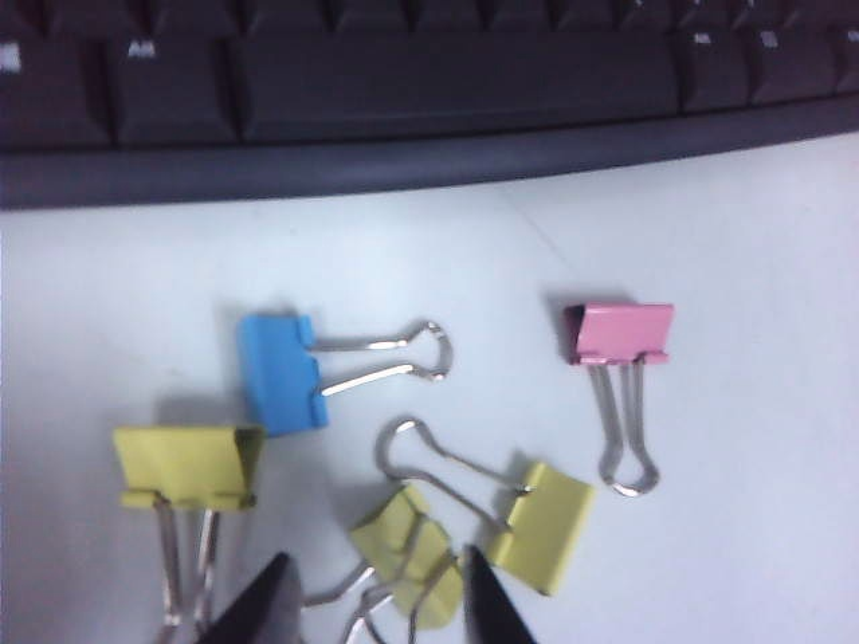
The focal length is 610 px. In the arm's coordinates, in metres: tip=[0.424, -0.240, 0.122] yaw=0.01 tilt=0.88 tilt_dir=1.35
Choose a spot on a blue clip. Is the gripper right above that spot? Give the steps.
Blue clip: at (287, 395)
Spot straight below the gripper: (345, 559)
Gap right in the image ~ -0.016 m
Gap up in the image ~ 0.032 m
Image right, in the arm's axes = (cos(yaw), sin(yaw)) = (cos(0.01), sin(0.01)) = (1.000, 0.010)
Image up, in the arm's axes = (-sin(yaw), cos(yaw)) = (-0.010, 1.000)
Move = gap right * image right + gap up * image up = -0.016 * (1.000, 0.010) + 0.032 * (-0.010, 1.000) = (-0.016, 0.032) m
Goal = tip + move = (0.424, -0.240) + (-0.016, 0.032) = (0.408, -0.208) m
Length of the move = sqrt((-0.016)**2 + 0.032**2) = 0.036 m
Lined up (within 0.02 m)? 0.036 >= 0.02, so no
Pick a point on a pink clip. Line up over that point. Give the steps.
Pink clip: at (612, 334)
Spot straight below the gripper: (345, 559)
Gap right in the image ~ 0.063 m
Gap up in the image ~ 0.054 m
Image right, in the arm's axes = (cos(yaw), sin(yaw)) = (cos(0.01), sin(0.01)) = (1.000, 0.010)
Image up, in the arm's axes = (-sin(yaw), cos(yaw)) = (-0.010, 1.000)
Move = gap right * image right + gap up * image up = 0.063 * (1.000, 0.010) + 0.054 * (-0.010, 1.000) = (0.062, 0.055) m
Goal = tip + move = (0.424, -0.240) + (0.062, 0.055) = (0.486, -0.185) m
Length of the move = sqrt(0.062**2 + 0.055**2) = 0.083 m
Lined up to begin with (within 0.02 m)? 0.083 >= 0.02, so no
